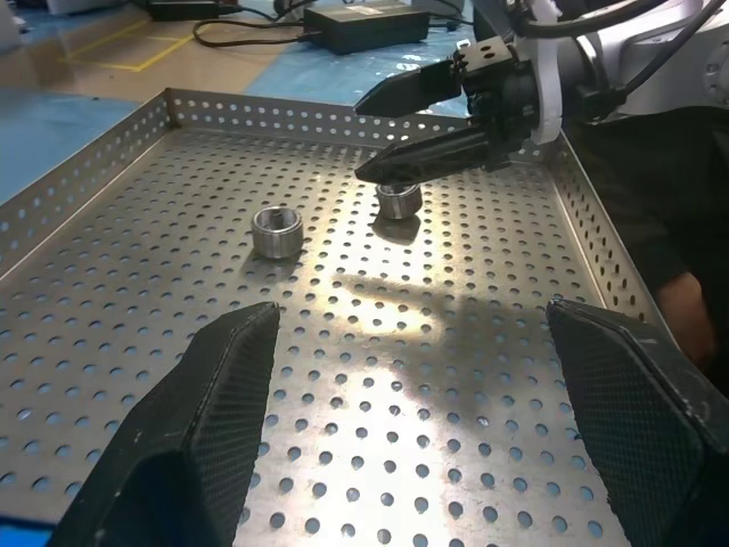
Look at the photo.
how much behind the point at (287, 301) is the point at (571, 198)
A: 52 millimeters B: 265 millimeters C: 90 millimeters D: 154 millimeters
C

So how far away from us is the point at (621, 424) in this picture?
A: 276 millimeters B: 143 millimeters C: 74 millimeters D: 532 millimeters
C

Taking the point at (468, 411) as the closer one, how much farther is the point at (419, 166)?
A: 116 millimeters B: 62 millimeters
B

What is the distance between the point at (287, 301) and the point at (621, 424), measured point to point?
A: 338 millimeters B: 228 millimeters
B

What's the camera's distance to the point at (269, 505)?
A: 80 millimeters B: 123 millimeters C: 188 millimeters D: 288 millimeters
C

